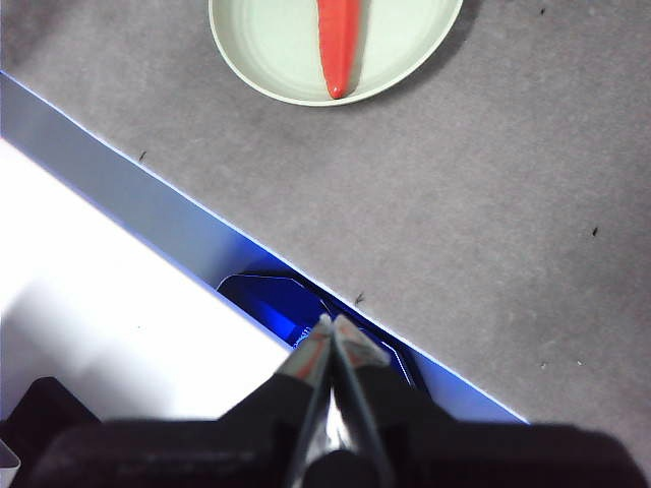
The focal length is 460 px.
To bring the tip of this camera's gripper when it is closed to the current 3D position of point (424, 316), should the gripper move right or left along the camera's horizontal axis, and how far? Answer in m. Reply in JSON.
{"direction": "right", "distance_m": 0.063}

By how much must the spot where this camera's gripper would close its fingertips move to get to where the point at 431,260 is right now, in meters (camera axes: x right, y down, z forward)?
(0.069, -0.013, 0.189)

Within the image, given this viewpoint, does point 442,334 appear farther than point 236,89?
No

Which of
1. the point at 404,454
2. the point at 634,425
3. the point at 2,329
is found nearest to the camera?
the point at 404,454

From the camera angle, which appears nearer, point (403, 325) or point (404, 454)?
point (404, 454)

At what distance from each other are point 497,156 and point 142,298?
0.288m

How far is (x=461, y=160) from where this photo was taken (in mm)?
330

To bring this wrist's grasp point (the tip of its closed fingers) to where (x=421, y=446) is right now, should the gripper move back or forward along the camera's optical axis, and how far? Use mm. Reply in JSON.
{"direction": "back", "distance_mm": 79}

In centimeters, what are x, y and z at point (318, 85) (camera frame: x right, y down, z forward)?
(-1.2, -12.2, 35.6)

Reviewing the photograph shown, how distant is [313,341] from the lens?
0.372 ft

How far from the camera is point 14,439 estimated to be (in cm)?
36.3

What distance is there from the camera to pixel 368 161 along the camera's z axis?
0.345 m

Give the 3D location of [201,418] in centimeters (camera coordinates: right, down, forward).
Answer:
(-9.6, 12.9, 33.7)

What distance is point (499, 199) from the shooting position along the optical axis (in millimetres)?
319

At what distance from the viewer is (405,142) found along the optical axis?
34.1 centimetres

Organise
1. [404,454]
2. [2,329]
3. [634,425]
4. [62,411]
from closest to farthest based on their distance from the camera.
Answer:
[404,454] → [634,425] → [62,411] → [2,329]

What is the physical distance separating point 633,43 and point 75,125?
447 mm

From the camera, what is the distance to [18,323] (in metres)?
0.382

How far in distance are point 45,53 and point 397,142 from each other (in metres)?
0.339

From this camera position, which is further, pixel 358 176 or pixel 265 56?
pixel 265 56

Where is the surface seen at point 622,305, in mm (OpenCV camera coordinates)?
(183, 40, 293)

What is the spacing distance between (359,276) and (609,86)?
0.215 metres

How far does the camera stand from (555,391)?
29.3 centimetres

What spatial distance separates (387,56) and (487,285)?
187 mm

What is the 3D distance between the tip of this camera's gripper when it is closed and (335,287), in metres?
0.200

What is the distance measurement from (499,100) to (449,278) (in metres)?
0.134

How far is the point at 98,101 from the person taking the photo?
40.2 cm
